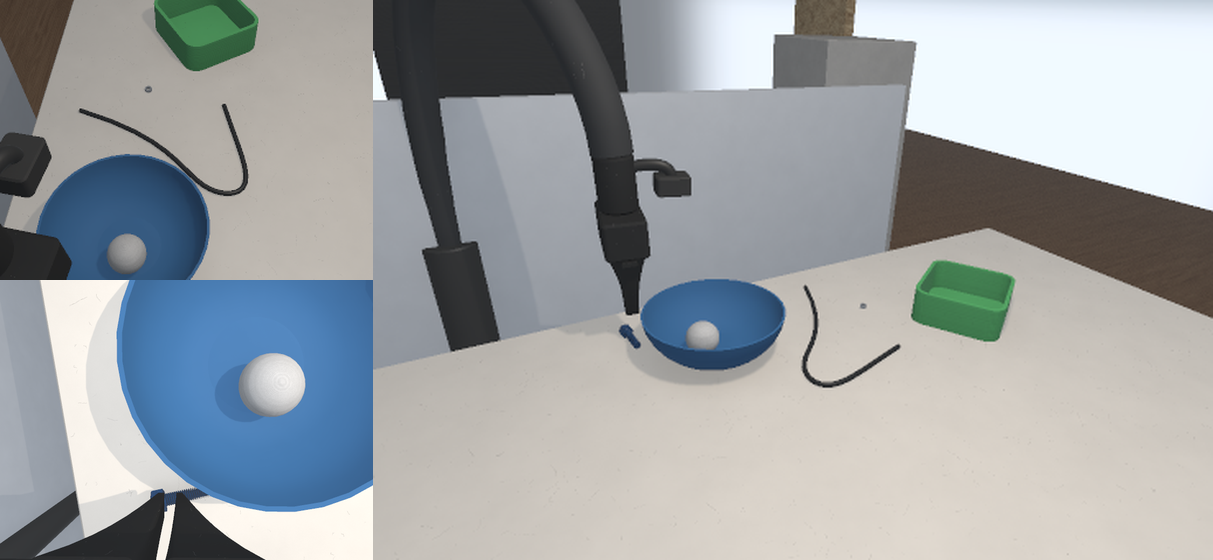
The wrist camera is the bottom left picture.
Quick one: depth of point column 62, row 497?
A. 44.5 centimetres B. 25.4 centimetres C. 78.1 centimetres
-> C
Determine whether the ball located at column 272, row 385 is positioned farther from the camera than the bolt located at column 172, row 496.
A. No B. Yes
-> A
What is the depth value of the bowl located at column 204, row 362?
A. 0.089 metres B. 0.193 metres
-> B
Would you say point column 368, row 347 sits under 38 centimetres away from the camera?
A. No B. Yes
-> B
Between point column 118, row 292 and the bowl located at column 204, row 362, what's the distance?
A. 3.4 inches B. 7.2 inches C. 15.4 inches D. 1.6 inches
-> A
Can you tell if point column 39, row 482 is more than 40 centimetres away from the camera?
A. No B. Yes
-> B
